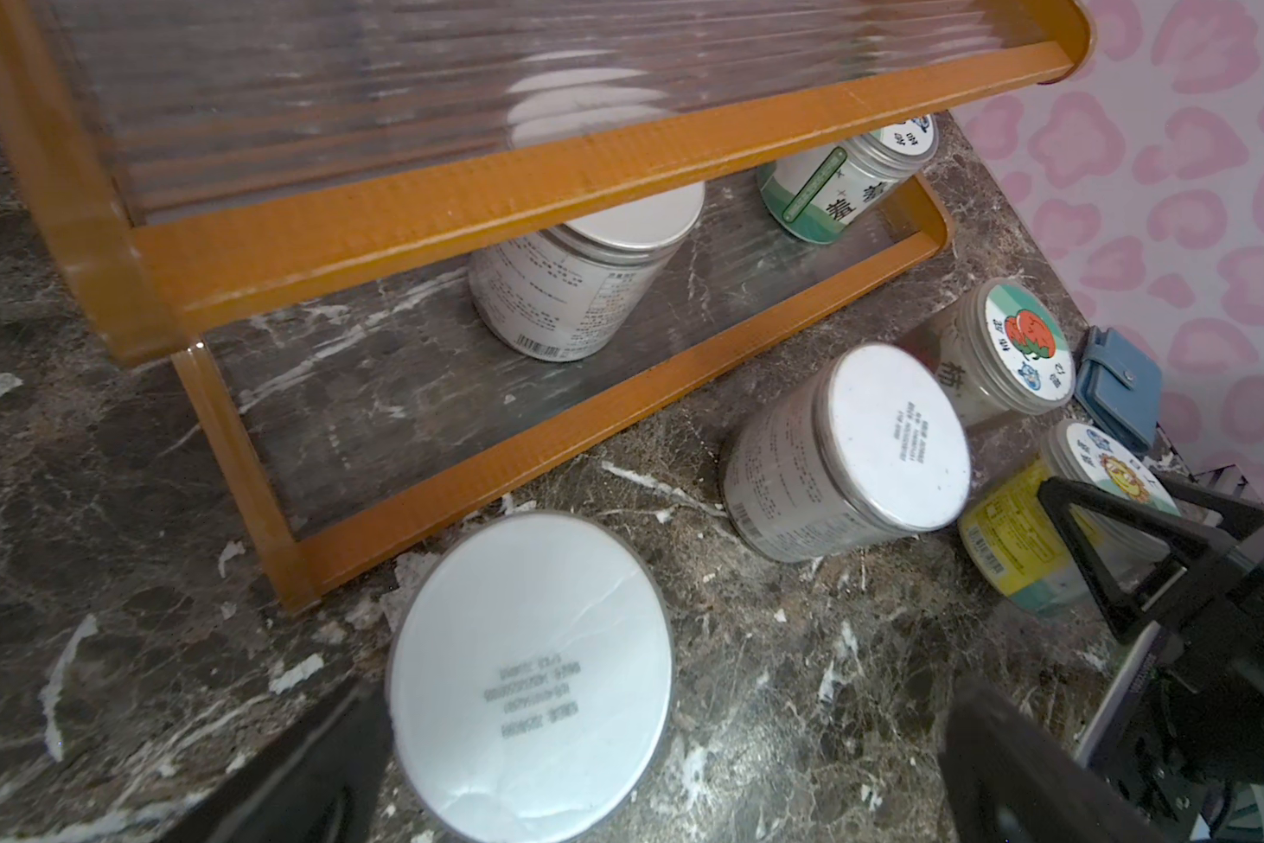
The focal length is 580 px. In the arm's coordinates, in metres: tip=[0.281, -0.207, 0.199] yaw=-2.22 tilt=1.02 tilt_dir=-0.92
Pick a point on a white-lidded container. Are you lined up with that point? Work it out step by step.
White-lidded container: at (533, 652)
Spot straight below the gripper: (541, 710)
Offset right in the picture ≈ -0.004 m
Offset up in the picture ≈ 0.015 m
Picture right, in the arm's axes = (cos(yaw), sin(yaw)) = (cos(-2.22), sin(-2.22)) = (-0.605, -0.797)
Picture up, in the arm's axes = (-sin(yaw), cos(yaw)) = (0.797, -0.605)
Move = offset right * picture right + offset up * picture up = -0.004 * (-0.605, -0.797) + 0.015 * (0.797, -0.605) = (0.014, -0.006) m
Goal = tip + move = (0.281, -0.207) + (0.014, -0.006) = (0.295, -0.213) m
Length of the move = sqrt(0.014^2 + (-0.006)^2) = 0.015 m
Lined up (within 0.02 m)? 0.015 < 0.02, so yes
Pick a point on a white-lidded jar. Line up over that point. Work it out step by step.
White-lidded jar: at (845, 472)
Spot straight below the gripper: (541, 710)
Offset right in the picture ≈ 0.124 m
Offset up in the picture ≈ 0.085 m
Picture right, in the arm's axes = (cos(yaw), sin(yaw)) = (cos(-2.22), sin(-2.22)) = (-0.605, -0.797)
Picture up, in the arm's axes = (-sin(yaw), cos(yaw)) = (0.797, -0.605)
Move = offset right * picture right + offset up * picture up = 0.124 * (-0.605, -0.797) + 0.085 * (0.797, -0.605) = (-0.007, -0.150) m
Goal = tip + move = (0.281, -0.207) + (-0.007, -0.150) = (0.274, -0.357) m
Length of the move = sqrt((-0.007)^2 + (-0.150)^2) = 0.150 m
Lined up before moving (within 0.02 m)? 0.150 >= 0.02, so no
